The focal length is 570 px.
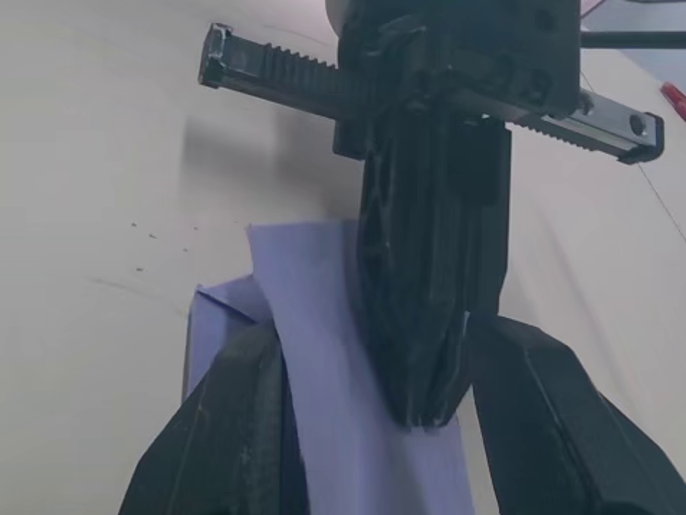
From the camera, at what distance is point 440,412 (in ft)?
0.366

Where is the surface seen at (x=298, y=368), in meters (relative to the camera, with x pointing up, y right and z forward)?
(-0.019, -0.008, 0.094)

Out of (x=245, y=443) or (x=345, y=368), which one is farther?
(x=345, y=368)

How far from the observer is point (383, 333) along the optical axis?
0.115 meters

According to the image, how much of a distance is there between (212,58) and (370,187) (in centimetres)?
4.4

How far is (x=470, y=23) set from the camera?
0.112 m

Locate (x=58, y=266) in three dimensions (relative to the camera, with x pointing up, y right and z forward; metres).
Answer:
(-0.002, -0.053, 0.103)

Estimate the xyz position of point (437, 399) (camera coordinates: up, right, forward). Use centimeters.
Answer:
(-2.8, 1.9, 11.1)

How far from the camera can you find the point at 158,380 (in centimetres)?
10.1

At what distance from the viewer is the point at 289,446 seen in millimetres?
85

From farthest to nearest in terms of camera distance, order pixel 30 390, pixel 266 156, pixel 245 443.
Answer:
pixel 266 156, pixel 30 390, pixel 245 443

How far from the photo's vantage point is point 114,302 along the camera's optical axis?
0.105m

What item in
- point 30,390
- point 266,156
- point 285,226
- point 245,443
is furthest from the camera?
point 266,156

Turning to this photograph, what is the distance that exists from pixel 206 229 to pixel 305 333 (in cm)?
4.3

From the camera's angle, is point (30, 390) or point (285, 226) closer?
point (30, 390)

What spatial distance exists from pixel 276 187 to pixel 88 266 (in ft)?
0.192

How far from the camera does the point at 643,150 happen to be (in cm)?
14.7

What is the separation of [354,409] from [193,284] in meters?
0.043

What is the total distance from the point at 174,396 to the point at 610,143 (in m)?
0.119

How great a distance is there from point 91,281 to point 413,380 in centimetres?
6.5

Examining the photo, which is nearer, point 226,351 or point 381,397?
point 226,351

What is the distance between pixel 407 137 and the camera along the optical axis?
0.393 ft

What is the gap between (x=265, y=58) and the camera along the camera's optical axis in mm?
125
